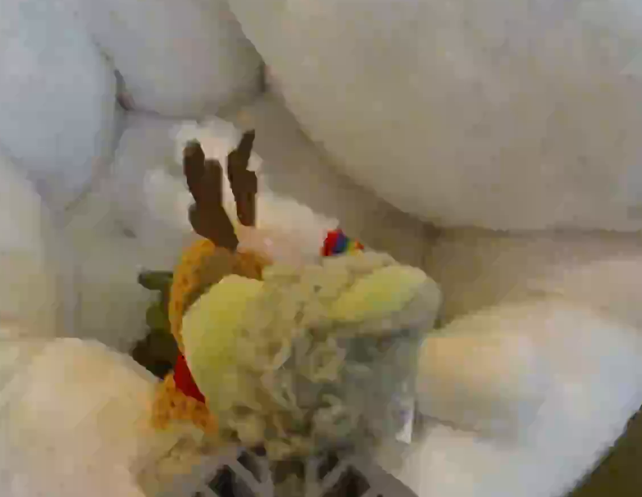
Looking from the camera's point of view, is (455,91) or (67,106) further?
(67,106)

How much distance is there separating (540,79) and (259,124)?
235mm

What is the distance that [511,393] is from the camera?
0.244 m

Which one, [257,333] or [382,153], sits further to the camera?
[382,153]

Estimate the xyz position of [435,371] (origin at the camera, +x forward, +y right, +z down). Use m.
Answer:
(0.258, 0.055, 0.058)

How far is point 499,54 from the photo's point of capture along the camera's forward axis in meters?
0.277

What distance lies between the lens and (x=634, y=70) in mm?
272

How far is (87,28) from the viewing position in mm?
332

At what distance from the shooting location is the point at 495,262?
0.373 m

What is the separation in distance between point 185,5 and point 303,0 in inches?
3.30

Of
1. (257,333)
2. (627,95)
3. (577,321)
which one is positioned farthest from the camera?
(577,321)

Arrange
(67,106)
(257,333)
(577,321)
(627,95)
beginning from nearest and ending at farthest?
(257,333)
(627,95)
(577,321)
(67,106)

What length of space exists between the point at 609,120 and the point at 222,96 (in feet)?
0.869

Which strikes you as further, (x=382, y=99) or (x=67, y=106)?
(x=67, y=106)

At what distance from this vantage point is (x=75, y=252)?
38.5cm

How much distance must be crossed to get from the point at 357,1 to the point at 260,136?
185 mm

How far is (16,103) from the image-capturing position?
298mm

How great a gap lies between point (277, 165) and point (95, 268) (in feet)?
0.533

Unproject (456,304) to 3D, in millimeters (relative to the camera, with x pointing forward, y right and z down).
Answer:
(406, 101, 40)

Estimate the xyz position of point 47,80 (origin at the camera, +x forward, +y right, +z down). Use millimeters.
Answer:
(314, -160, -101)

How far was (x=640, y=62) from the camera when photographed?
0.271 metres

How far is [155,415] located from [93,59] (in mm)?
239

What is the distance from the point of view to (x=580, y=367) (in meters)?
0.286
